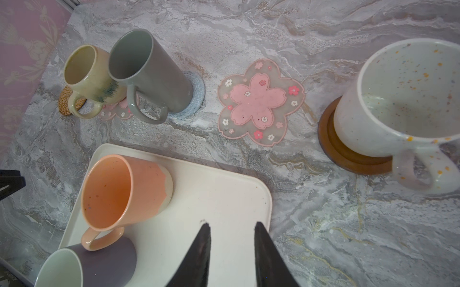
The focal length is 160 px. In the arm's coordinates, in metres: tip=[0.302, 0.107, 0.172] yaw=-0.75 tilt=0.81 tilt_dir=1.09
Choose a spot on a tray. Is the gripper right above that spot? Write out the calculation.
Tray: at (224, 198)
Spot straight below the gripper: (259, 209)
Gap right in the picture ~ -0.054 m
Gap up in the picture ~ 0.014 m
Picture right, in the arm's axes = (cos(yaw), sin(yaw)) = (cos(-0.75), sin(-0.75)) = (0.732, -0.682)
Picture up, in the arm's axes = (-sin(yaw), cos(yaw)) = (0.682, 0.732)
Move = gap right * picture right + gap up * picture up = -0.054 * (0.732, -0.682) + 0.014 * (0.682, 0.732) = (-0.030, 0.047) m
New position = tip + move = (0.302, 0.107) + (-0.030, 0.047) = (0.272, 0.154) m
Distance to move = sqrt((-0.030)**2 + 0.047**2) = 0.056 m
Lined up (within 0.02 m)? 0.056 >= 0.02, so no
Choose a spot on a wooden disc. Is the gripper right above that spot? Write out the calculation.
Wooden disc: at (358, 163)
Spot straight below the gripper: (259, 209)
Gap right in the picture ~ 0.135 m
Gap up in the picture ~ 0.055 m
Picture right, in the arm's axes = (cos(yaw), sin(yaw)) = (cos(-0.75), sin(-0.75)) = (0.732, -0.682)
Picture up, in the arm's axes = (-sin(yaw), cos(yaw)) = (0.682, 0.732)
Move = gap right * picture right + gap up * picture up = 0.135 * (0.732, -0.682) + 0.055 * (0.682, 0.732) = (0.136, -0.052) m
New position = tip + move = (0.302, 0.107) + (0.136, -0.052) = (0.438, 0.055) m
Distance to move = sqrt(0.136**2 + (-0.052)**2) = 0.146 m
Lined up (within 0.02 m)? 0.146 >= 0.02, so no
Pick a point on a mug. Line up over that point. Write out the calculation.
Mug: at (396, 116)
Spot straight below the gripper: (259, 209)
Gap right in the picture ~ 0.186 m
Gap up in the picture ~ 0.109 m
Picture right, in the arm's axes = (cos(yaw), sin(yaw)) = (cos(-0.75), sin(-0.75)) = (0.732, -0.682)
Picture up, in the arm's axes = (-sin(yaw), cos(yaw)) = (0.682, 0.732)
Move = gap right * picture right + gap up * picture up = 0.186 * (0.732, -0.682) + 0.109 * (0.682, 0.732) = (0.210, -0.047) m
New position = tip + move = (0.302, 0.107) + (0.210, -0.047) = (0.512, 0.060) m
Distance to move = sqrt(0.210**2 + (-0.047)**2) = 0.215 m
Lined up to begin with (within 0.02 m)? 0.215 >= 0.02, so no
